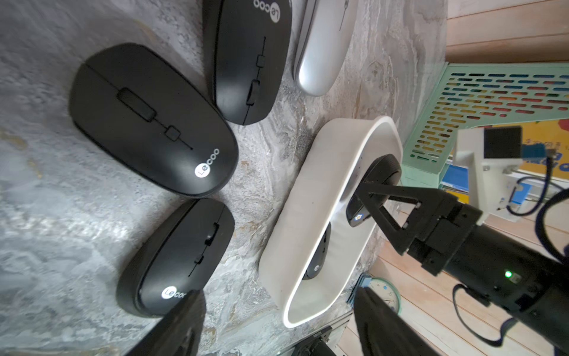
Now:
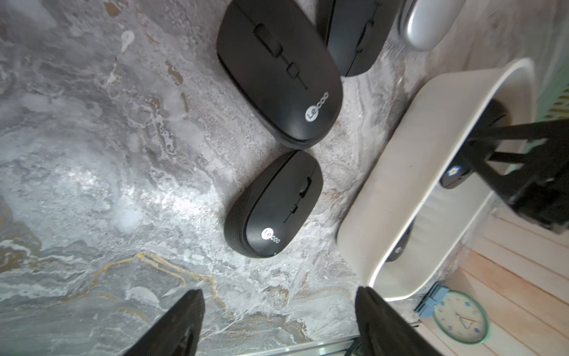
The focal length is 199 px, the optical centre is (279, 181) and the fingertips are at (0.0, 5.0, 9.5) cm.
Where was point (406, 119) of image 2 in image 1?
[309, 157]
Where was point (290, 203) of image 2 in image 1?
[194, 255]
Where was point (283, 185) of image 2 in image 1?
[183, 238]
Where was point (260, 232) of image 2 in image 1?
[160, 292]
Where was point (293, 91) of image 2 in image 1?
[177, 153]
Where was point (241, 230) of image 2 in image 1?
[135, 295]
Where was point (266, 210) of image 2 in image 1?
[165, 268]
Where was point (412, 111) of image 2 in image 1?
[313, 150]
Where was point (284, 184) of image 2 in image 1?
[184, 237]
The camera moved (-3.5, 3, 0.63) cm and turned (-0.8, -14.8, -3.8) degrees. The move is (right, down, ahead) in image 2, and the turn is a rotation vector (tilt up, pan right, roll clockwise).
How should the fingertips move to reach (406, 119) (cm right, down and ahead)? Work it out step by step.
Same point in image 1: (309, 157)
Lens distortion: small
Without the rotation = (309, 157) rotated by (0.8, 14.8, 3.8) degrees = (367, 156)
Parallax in x = 367 − 406 = -39 px
Pixels from centre = 367 − 279 = 88 px
Depth = (focal length × move right − pixels from centre × move ahead) ÷ parallax = (199 × (-3.5) − 88 × 0.63) ÷ (-39) = (-696.5 − 55.44) ÷ (-39) = -751.94 ÷ (-39) = 19.3 cm
Right of the camera ≈ 12.3 cm
Down from the camera ≈ -5.7 cm
From the fingertips = (right, down, depth) − fingertips = (12.3, -5.7, 19.3) − (0.0, 5.0, 9.5) = (12.3, -10.7, 9.8) cm
Between the fingers? no
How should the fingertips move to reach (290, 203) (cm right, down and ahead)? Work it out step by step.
Same point in image 1: (194, 255)
Lens distortion: small
Without the rotation = (194, 255) rotated by (0.8, 14.8, 3.8) degrees = (246, 243)
Parallax in x = 246 − 290 = -44 px
Pixels from centre = 246 − 279 = -33 px
Depth = (focal length × move right − pixels from centre × move ahead) ÷ parallax = (199 × (-3.5) − (-33) × 0.63) ÷ (-44) = (-696.5 − (-20.79)) ÷ (-44) = -675.71 ÷ (-44) = 15.4 cm
Right of the camera ≈ 0.9 cm
Down from the camera ≈ 1.5 cm
From the fingertips = (right, down, depth) − fingertips = (0.9, 1.5, 15.4) − (0.0, 5.0, 9.5) = (0.9, -3.5, 5.9) cm
Between the fingers? no
